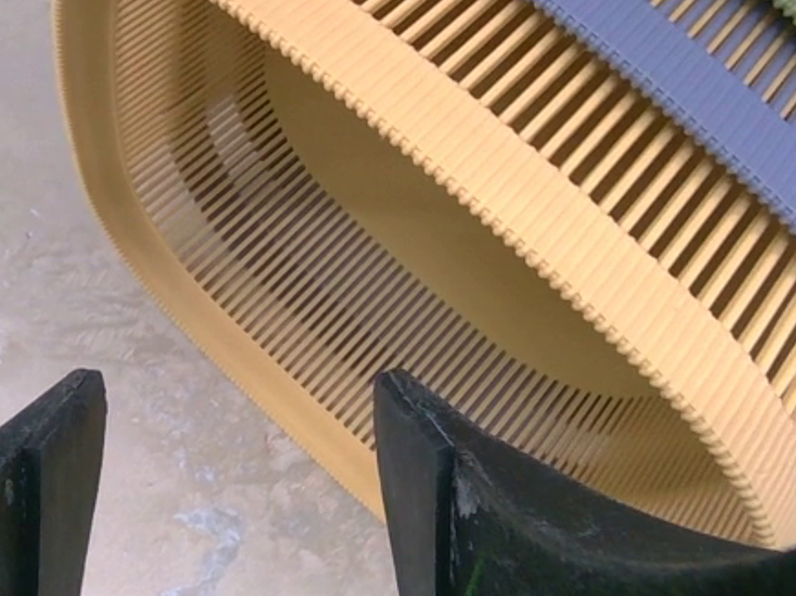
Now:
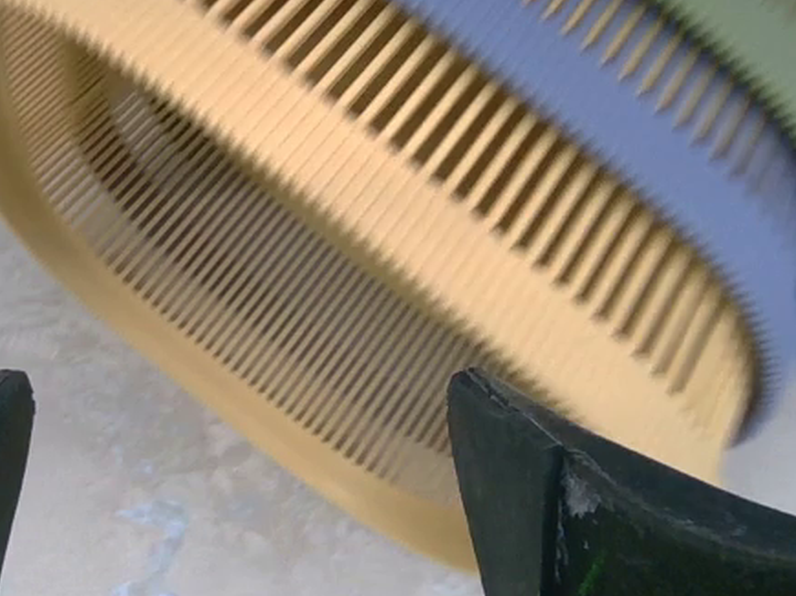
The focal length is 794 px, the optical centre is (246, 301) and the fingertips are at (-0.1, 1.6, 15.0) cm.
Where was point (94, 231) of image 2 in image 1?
[178, 235]
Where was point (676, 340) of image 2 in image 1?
[783, 346]
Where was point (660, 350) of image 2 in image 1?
[768, 355]
